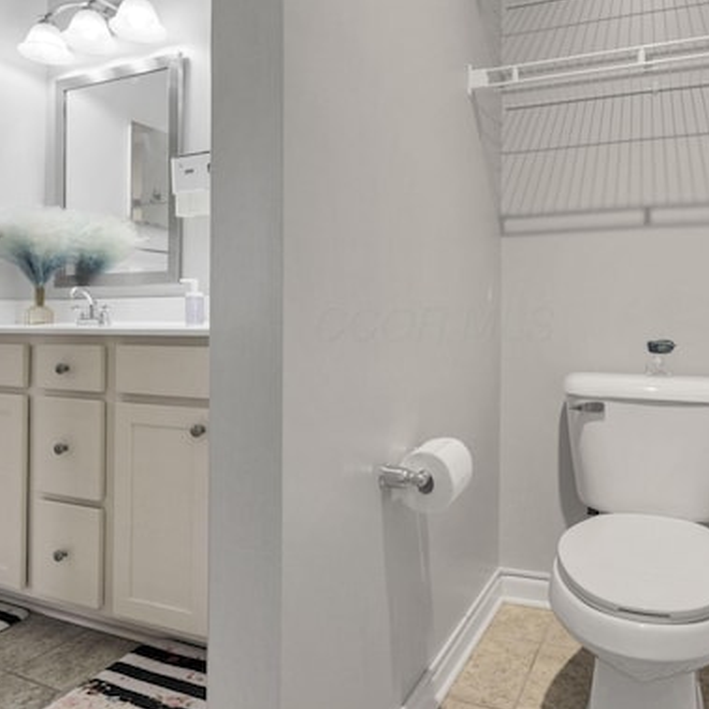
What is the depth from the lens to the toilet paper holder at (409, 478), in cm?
112.1
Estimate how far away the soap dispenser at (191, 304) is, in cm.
193.1
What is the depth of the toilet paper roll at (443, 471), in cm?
113.4
